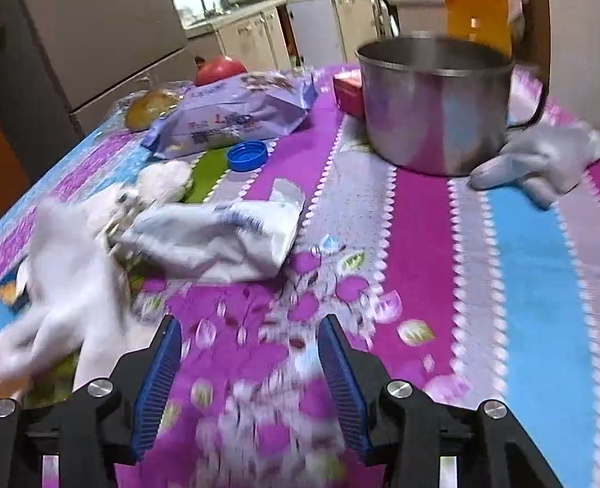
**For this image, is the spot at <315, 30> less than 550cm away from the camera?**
Yep

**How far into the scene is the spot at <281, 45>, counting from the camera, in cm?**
Maybe 217.2cm.

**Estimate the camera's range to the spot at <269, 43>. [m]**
It's roughly 1.929m from the lens.

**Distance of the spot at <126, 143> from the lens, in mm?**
The spot at <126, 143> sits about 439mm away.

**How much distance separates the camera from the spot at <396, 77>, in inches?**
That's 8.7in.

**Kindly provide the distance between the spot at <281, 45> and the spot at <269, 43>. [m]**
Somewhere around 0.288m.

